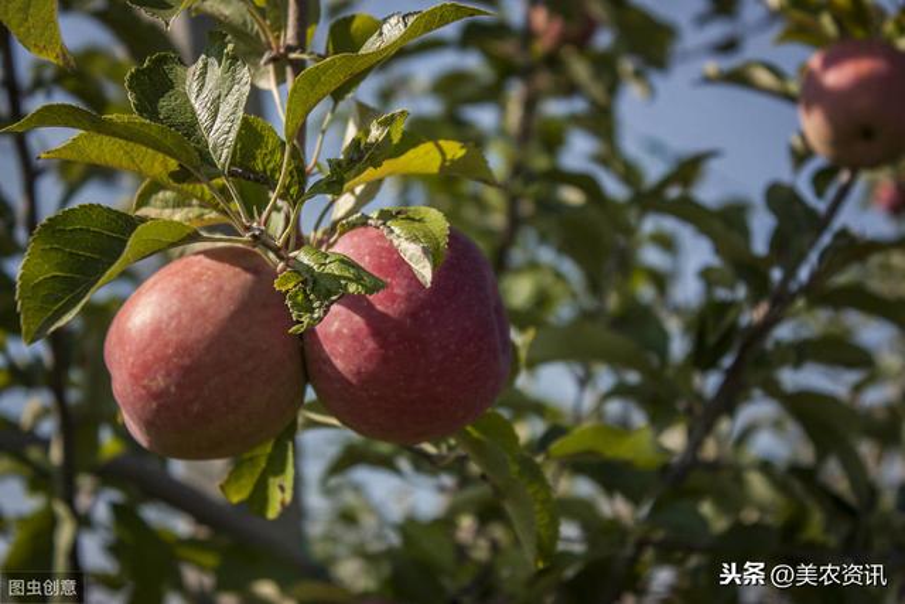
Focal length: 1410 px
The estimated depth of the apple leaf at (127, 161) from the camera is 564 millimeters.
